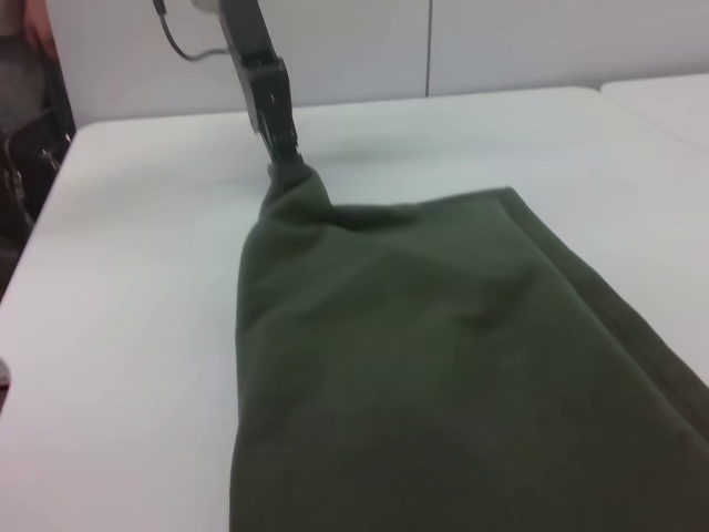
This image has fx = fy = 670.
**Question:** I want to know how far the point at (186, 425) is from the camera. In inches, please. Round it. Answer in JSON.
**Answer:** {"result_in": 14}

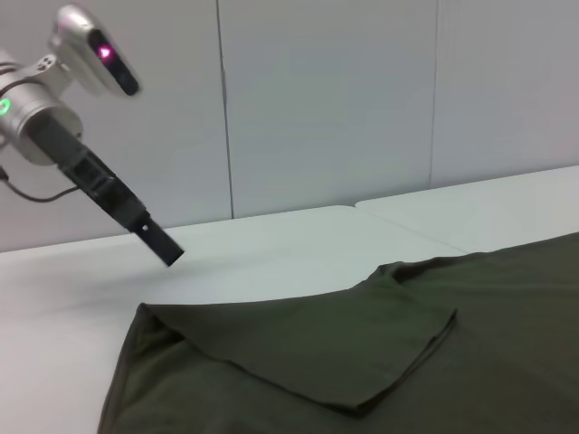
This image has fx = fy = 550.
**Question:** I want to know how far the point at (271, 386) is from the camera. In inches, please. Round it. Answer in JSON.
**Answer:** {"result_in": 16}

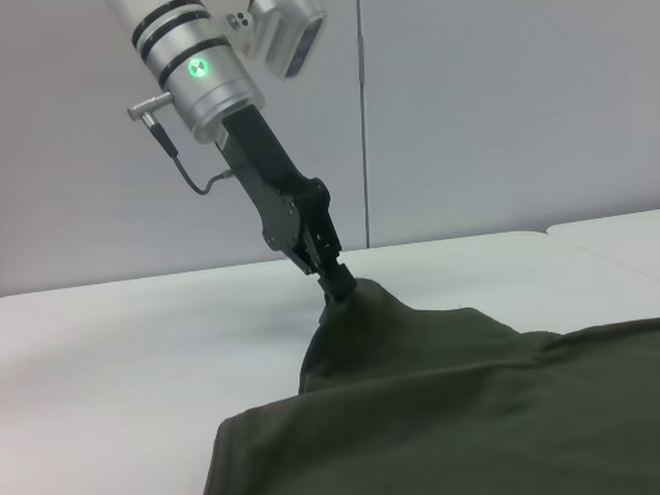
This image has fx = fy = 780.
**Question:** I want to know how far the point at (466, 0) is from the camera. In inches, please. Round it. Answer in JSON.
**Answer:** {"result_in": 33}

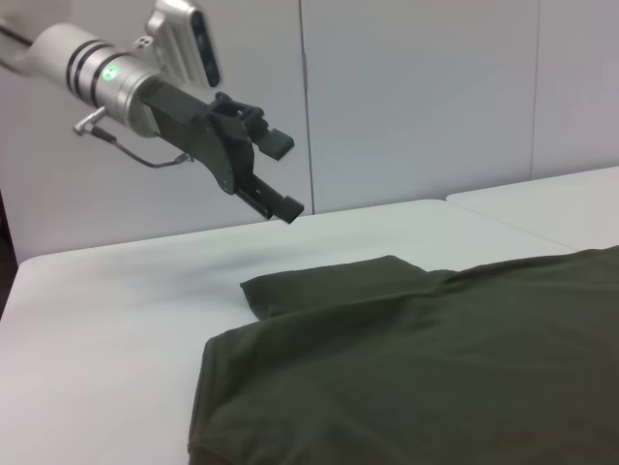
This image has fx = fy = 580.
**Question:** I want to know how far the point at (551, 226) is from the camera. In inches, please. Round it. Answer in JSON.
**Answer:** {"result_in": 30}

